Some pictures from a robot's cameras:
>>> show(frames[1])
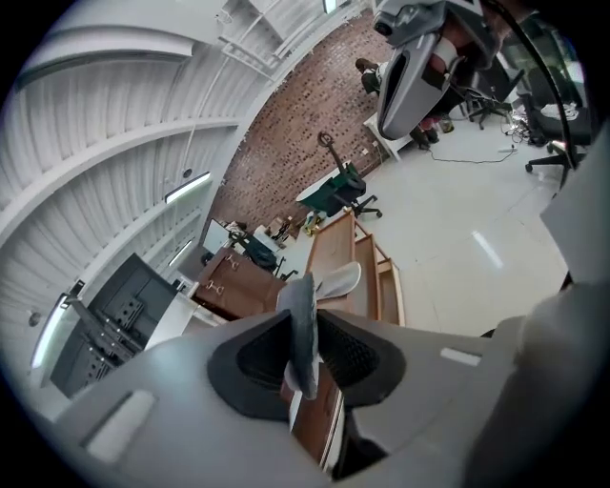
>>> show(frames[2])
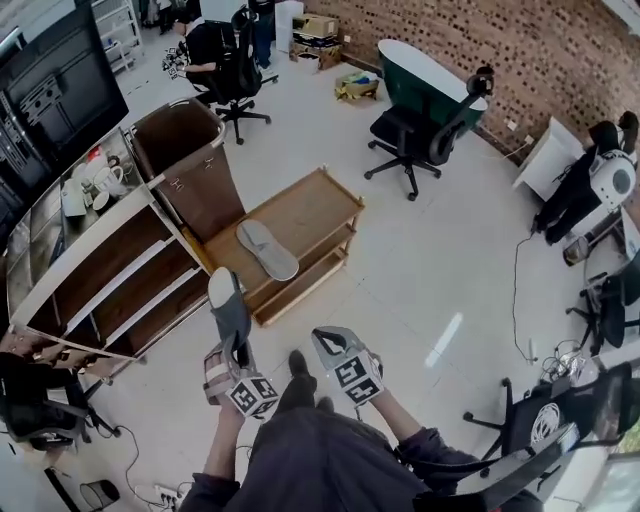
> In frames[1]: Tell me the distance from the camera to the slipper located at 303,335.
about 0.09m
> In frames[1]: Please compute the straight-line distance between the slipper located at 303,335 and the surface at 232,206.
about 4.31m
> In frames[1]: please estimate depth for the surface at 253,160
about 2.84m
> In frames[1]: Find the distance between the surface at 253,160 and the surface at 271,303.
about 3.20m
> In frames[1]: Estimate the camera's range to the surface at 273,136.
about 2.47m
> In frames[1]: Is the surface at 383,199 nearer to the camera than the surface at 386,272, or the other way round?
the surface at 386,272
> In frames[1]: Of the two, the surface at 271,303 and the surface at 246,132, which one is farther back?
the surface at 246,132
